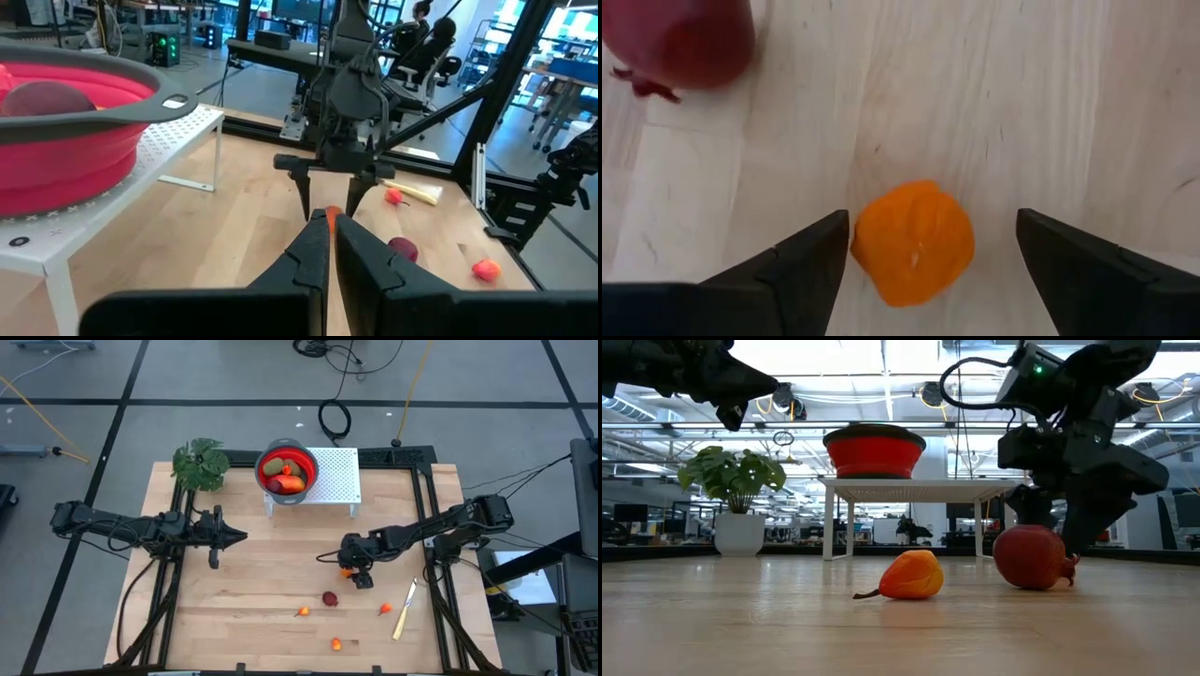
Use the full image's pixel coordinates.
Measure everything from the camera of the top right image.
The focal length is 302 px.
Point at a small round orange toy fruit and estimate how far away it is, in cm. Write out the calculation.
Location: (913, 243)
Endpoints: (867, 273), (963, 209)
Size in the image = sqrt((963 - 867)^2 + (273 - 209)^2) = 115 px
Actual size: about 3.7 cm
Distance from the camera = focal length * actual size / size in the image = 302 * 3.7 / 115 = 9.7 cm
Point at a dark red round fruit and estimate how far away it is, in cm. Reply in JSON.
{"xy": [682, 39], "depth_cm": 9.6}
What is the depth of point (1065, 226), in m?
0.09
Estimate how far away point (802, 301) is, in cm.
6.9
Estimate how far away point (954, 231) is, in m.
0.10
